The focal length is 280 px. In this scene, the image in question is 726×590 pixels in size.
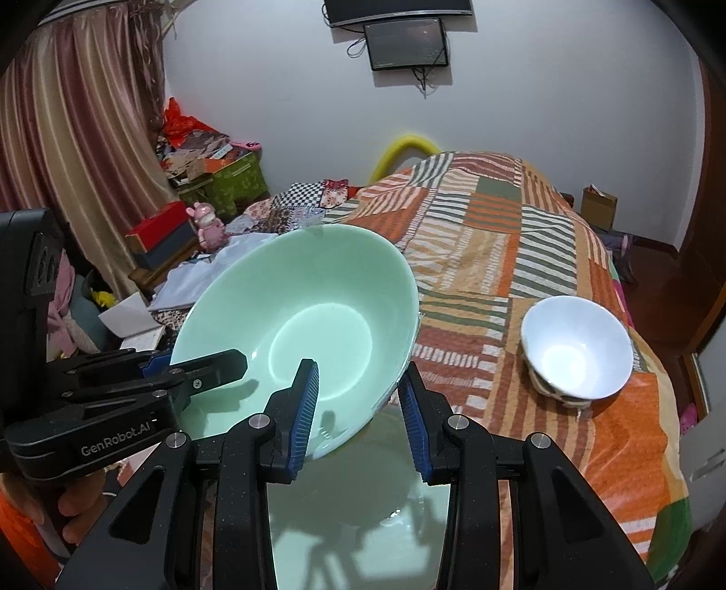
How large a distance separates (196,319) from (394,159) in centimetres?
154.6

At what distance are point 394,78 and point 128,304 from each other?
4.990 ft

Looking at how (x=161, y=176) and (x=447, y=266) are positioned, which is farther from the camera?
(x=161, y=176)

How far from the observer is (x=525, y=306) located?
1.061ft

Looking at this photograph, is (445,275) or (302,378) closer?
(302,378)

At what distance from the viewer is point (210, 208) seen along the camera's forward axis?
3.143 feet

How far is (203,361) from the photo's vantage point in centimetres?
12.7

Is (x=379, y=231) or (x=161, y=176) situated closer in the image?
(x=379, y=231)

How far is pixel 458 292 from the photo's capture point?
385mm

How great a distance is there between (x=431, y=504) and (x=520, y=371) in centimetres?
16.7

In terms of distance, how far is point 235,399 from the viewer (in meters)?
0.149

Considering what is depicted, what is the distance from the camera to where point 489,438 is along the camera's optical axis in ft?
0.216

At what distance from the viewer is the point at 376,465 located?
0.207 metres

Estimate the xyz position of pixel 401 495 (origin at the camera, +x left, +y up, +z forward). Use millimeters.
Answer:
(-38, -156, 185)

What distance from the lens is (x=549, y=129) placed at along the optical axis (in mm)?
1010

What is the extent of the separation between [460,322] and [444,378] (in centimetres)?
8.5

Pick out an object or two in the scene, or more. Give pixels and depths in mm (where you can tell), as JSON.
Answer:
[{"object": "large mint-green bowl", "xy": [318, 309], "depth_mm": 177}, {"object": "pink toy", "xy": [208, 222], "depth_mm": 958}, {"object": "white bowl", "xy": [576, 349], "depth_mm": 255}, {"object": "screen", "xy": [403, 43]}, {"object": "patchwork quilt", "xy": [499, 235], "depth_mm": 451}]

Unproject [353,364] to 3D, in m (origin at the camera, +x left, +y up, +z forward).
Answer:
(0.000, -0.033, 0.147)
